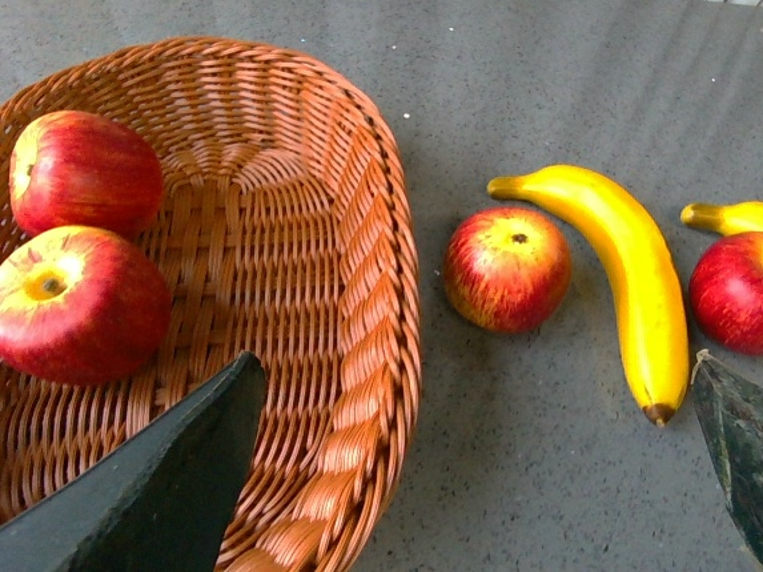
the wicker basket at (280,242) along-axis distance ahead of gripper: 8 in
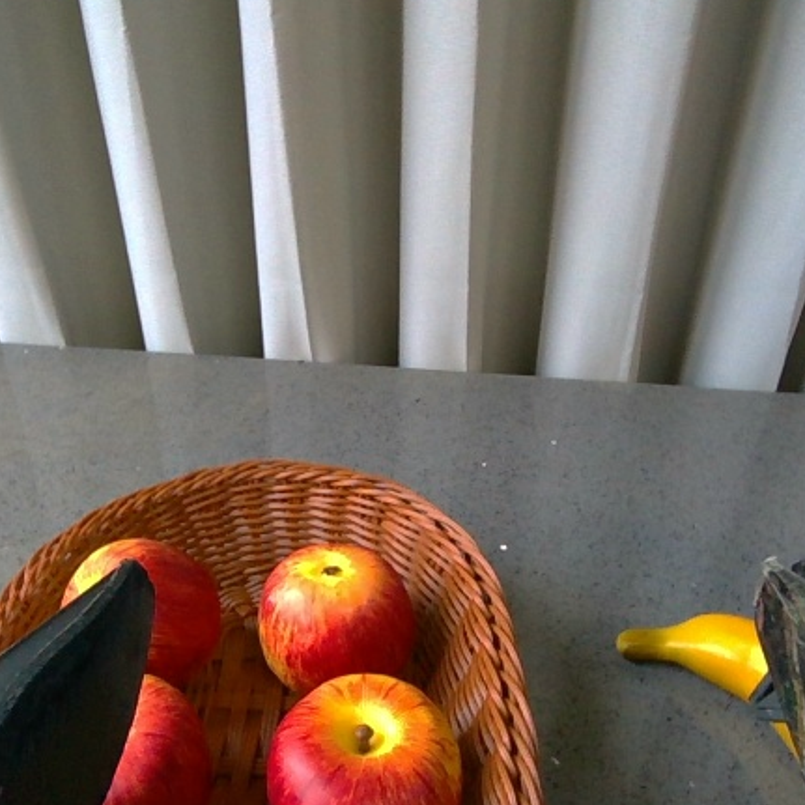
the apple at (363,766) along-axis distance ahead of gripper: 3 in
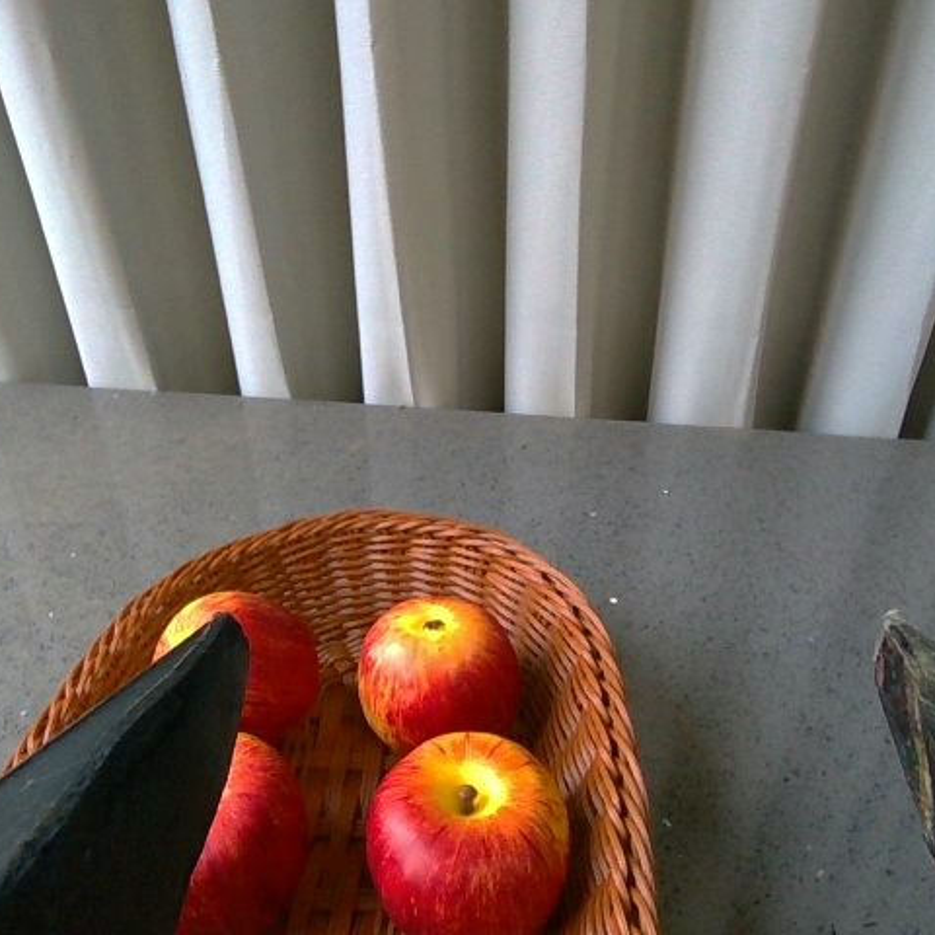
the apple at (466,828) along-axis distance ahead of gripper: 3 in
